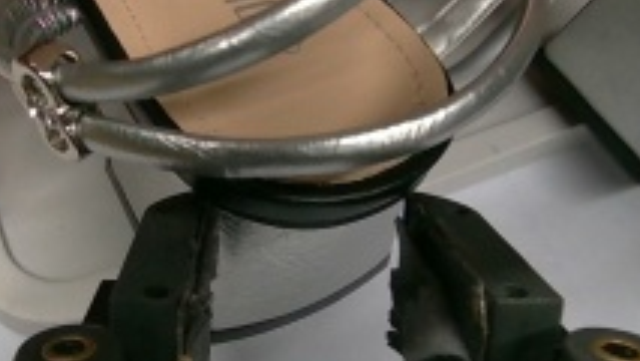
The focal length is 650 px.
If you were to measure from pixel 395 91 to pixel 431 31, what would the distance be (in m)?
0.072

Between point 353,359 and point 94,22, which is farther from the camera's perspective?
point 353,359

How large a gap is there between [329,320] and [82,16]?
0.093 metres

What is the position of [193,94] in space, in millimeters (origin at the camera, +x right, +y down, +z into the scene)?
(-18, -12, 90)

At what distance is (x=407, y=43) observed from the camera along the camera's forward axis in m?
0.099

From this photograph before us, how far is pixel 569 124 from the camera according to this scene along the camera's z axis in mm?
195

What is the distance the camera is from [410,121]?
8.4 centimetres

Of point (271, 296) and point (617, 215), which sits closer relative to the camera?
point (271, 296)

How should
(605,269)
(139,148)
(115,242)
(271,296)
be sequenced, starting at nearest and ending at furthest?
(139,148) → (271,296) → (115,242) → (605,269)

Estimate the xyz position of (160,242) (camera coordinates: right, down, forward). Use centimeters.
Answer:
(-2.1, 0.8, 8.2)

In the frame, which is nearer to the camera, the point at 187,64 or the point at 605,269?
the point at 187,64

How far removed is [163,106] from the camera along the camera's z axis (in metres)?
0.088

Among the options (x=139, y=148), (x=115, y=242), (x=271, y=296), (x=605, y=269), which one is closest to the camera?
(x=139, y=148)

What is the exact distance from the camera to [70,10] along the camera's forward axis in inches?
3.88

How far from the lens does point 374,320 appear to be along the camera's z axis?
16.1cm

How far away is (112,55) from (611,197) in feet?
0.515

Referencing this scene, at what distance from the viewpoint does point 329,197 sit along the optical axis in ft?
0.282

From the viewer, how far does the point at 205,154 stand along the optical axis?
0.251 feet

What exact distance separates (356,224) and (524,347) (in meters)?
0.031

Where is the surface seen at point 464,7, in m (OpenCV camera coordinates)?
(0.033, -0.040, 0.159)

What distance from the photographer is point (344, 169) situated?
0.269 feet

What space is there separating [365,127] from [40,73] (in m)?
0.042
